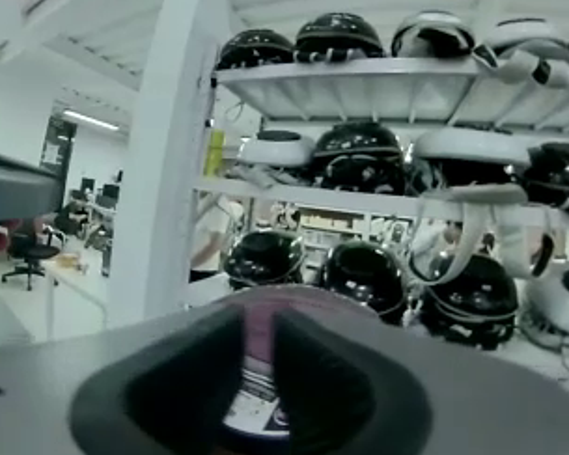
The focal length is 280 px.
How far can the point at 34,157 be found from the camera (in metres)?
2.98

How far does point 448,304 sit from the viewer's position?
2.722 feet

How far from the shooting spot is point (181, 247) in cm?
102.4

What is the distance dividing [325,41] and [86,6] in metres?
1.97

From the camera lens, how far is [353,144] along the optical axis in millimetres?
795

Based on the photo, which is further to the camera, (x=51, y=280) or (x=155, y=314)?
(x=51, y=280)

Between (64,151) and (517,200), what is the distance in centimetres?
556.8

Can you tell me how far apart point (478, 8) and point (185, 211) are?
2267mm

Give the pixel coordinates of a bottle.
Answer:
(256, 398)

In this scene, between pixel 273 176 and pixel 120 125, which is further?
pixel 120 125

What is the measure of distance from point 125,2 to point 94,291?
191.1cm

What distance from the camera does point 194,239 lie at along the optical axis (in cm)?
106.7

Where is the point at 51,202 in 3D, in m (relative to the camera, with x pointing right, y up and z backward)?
(-0.145, 0.009, -0.143)

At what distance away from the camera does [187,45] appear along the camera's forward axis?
869 mm

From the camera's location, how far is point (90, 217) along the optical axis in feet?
15.38

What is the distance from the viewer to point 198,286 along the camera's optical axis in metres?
1.13

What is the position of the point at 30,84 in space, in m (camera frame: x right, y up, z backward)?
(-3.474, 1.771, -2.622)
